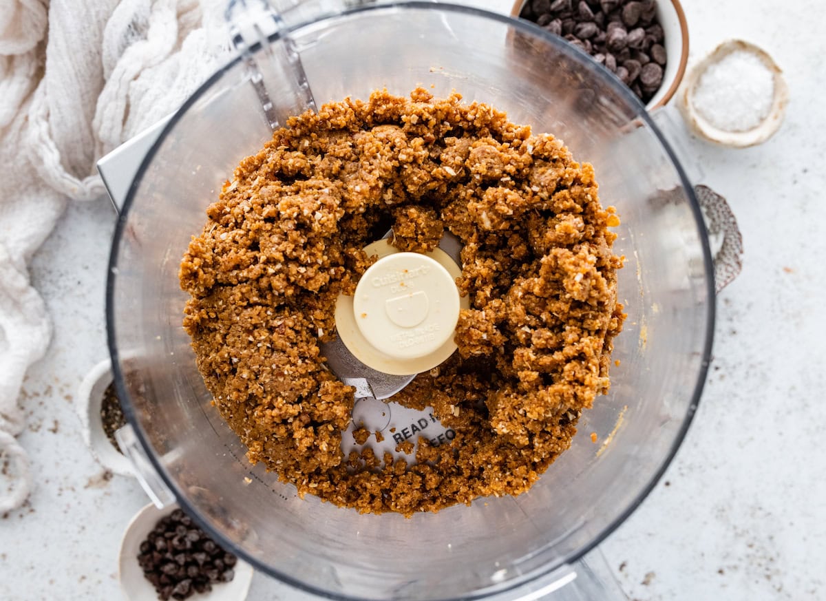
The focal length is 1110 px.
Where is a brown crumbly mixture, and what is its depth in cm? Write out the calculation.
Position in the image: (322, 260)
Endpoints: (190, 299), (612, 293)
Span in pixels = sqrt((612 - 190)^2 + (299 - 293)^2) = 422 px
Physical span: about 19.1 cm
Depth = focal length * physical span / span in pixels = 1110 * 19.1 / 422 = 50.2 cm
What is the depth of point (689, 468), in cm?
64.6
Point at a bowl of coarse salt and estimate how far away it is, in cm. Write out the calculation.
Position in the image: (735, 96)
Endpoints: (689, 125), (779, 67)
Span in pixels = sqrt((779 - 689)^2 + (125 - 67)^2) = 107 px
Physical span: about 6.1 cm
Depth = focal length * physical span / span in pixels = 1110 * 6.1 / 107 = 63.3 cm
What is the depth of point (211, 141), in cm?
52.2
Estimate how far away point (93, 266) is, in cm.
65.2
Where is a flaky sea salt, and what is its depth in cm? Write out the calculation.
Position in the image: (735, 92)
Endpoints: (703, 118), (765, 66)
Span in pixels = sqrt((765 - 703)^2 + (118 - 66)^2) = 81 px
Physical span: about 4.7 cm
Depth = focal length * physical span / span in pixels = 1110 * 4.7 / 81 = 64.4 cm
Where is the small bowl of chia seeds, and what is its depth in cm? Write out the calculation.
Position in the image: (102, 418)
Endpoints: (93, 367), (113, 472)
Span in pixels = sqrt((113 - 93)^2 + (472 - 367)^2) = 107 px
Physical span: about 6.1 cm
Depth = focal length * physical span / span in pixels = 1110 * 6.1 / 107 = 63.3 cm
